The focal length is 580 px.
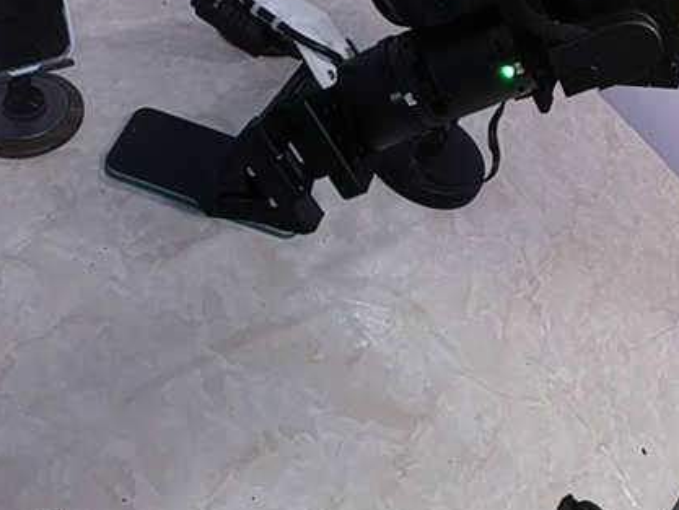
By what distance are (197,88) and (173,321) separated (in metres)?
0.217

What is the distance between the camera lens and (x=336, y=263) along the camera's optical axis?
1.318 feet

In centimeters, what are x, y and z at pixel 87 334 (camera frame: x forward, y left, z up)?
(31.2, 14.7, -4.7)

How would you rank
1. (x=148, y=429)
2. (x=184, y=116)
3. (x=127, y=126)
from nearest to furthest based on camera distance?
(x=148, y=429)
(x=127, y=126)
(x=184, y=116)

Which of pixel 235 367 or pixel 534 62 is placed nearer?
pixel 534 62

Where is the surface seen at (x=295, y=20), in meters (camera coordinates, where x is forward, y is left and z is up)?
(0.287, 0.022, 0.124)

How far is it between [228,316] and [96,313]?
0.082m

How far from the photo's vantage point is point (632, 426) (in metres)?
0.407

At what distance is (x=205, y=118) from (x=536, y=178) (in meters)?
0.317

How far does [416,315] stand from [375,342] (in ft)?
0.134

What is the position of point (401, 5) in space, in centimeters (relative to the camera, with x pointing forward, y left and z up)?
(25.3, -3.0, 11.7)

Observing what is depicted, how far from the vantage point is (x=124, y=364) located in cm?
31.1

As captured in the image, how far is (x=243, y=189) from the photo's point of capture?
33.8cm

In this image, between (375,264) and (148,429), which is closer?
(148,429)

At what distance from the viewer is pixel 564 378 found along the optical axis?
0.411 meters

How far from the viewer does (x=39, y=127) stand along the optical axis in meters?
0.372

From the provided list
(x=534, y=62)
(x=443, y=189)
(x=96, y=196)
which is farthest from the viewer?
(x=443, y=189)

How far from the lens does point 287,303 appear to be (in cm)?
37.0

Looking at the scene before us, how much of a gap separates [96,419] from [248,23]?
230 mm

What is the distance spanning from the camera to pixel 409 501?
32.0cm

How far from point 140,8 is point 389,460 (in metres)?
0.456

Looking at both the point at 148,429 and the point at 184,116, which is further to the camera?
the point at 184,116

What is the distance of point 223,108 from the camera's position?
454 mm
